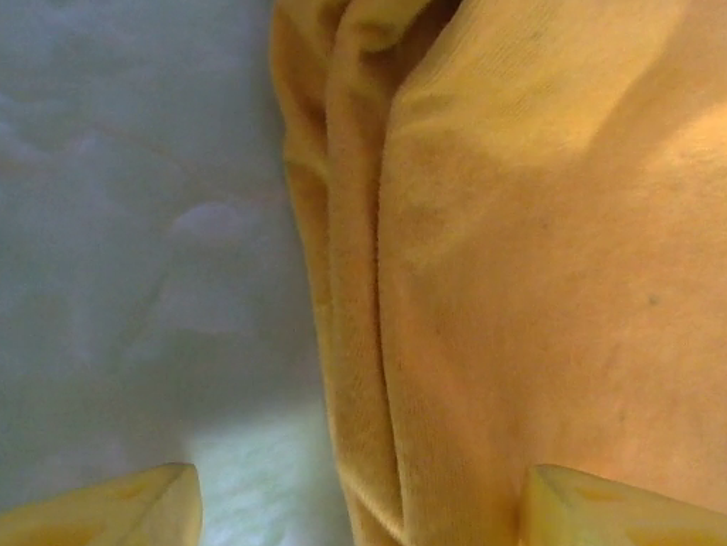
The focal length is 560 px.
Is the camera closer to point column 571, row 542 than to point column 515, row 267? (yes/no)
Yes
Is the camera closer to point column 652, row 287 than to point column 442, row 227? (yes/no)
No
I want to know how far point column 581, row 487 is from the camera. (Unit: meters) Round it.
0.08 metres
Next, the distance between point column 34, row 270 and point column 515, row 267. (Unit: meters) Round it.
0.08 metres
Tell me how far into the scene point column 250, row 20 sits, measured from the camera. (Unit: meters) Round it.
0.09 metres
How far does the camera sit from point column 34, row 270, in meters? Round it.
0.08 metres
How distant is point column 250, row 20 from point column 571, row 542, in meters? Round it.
0.09 metres
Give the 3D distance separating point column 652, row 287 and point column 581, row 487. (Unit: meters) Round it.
0.05 metres
